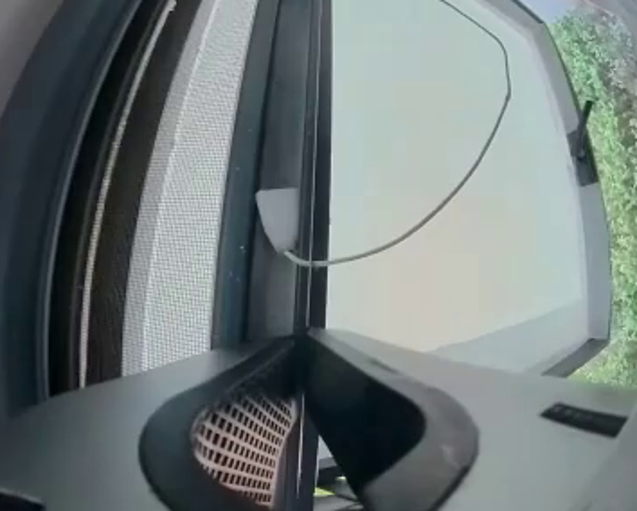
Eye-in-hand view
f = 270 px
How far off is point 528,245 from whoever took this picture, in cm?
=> It's roughly 37.2 cm from the lens.
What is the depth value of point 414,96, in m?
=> Maybe 0.303 m.
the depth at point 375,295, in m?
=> About 0.261 m from the camera.
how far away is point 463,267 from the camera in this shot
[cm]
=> I'd say 31.2 cm.
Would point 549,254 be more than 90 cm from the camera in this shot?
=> no
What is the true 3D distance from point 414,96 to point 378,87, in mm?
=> Somewhere around 56 mm.
